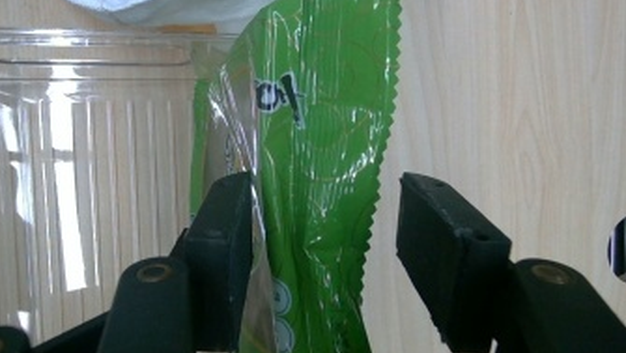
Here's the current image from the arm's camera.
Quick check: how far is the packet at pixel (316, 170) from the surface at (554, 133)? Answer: 0.248 m
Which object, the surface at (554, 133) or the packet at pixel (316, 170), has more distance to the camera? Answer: the surface at (554, 133)
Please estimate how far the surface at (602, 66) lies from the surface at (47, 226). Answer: 0.351 m
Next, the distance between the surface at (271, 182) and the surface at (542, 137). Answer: 0.245 m
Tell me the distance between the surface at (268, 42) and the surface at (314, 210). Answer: 0.033 m
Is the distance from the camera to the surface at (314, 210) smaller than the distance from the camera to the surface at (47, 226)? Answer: yep
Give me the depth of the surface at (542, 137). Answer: 0.268 m
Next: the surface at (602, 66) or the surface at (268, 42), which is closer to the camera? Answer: the surface at (268, 42)
